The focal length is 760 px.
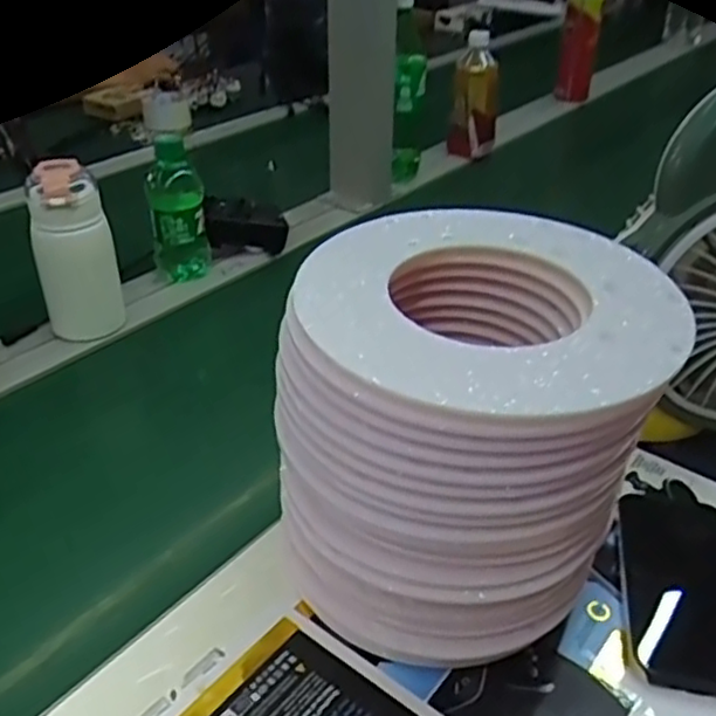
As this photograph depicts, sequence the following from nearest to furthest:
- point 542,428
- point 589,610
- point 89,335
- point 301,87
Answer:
point 542,428 < point 589,610 < point 89,335 < point 301,87

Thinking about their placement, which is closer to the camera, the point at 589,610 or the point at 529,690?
the point at 529,690

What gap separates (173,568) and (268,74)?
3.900 ft

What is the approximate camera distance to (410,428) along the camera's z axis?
0.33 m

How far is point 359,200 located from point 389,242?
2.325ft

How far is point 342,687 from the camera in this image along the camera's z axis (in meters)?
0.45

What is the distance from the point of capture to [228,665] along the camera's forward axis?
1.499 ft

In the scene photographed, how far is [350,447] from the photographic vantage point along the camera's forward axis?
13.97 inches

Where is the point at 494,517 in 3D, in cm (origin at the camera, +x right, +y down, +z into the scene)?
(6.3, 7.4, 35.2)

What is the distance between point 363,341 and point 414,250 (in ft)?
0.25

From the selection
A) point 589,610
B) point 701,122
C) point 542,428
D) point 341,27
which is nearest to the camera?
point 542,428

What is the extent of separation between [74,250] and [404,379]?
500 mm

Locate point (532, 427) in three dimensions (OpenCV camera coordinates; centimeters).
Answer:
(7.3, 2.9, 31.7)

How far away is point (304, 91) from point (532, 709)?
145.0cm

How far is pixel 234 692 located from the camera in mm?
444

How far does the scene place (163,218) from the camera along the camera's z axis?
84.0 centimetres

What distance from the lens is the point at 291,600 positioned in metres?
0.50

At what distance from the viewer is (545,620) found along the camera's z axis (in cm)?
45.6

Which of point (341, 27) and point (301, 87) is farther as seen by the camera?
point (301, 87)

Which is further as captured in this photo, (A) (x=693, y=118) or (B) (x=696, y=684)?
(A) (x=693, y=118)

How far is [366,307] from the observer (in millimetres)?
382

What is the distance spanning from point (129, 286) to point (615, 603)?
0.63 meters

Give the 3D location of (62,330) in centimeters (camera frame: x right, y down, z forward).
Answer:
(-30.3, -2.8, 78.0)
